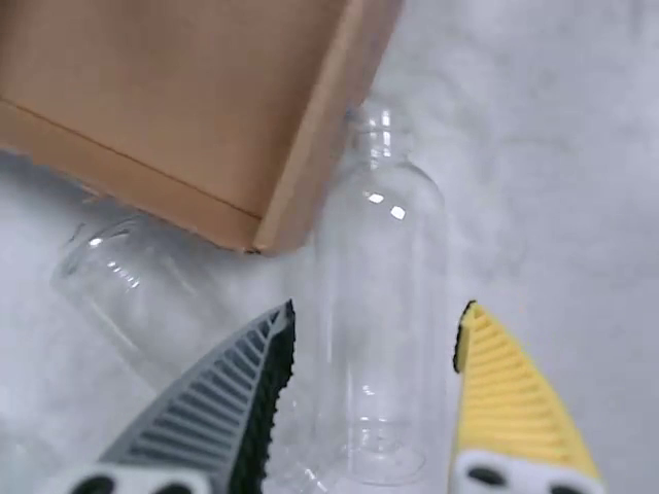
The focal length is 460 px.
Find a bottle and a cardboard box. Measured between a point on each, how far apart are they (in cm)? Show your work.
Bottle: pixel (381, 236), depth: about 17.8 cm
Cardboard box: pixel (196, 110), depth: about 18.3 cm
Offset in the image plane: about 8.8 cm
Depth offset = 18.3 - 17.8 = 0.5 cm
Straight-line distance = sqrt(offset in the image plane^2 + depth offset^2) = sqrt(8.8^2 + 0.5^2) = 8.8 cm
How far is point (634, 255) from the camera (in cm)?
16.5
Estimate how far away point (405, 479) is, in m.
0.178
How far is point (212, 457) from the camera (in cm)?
8.1
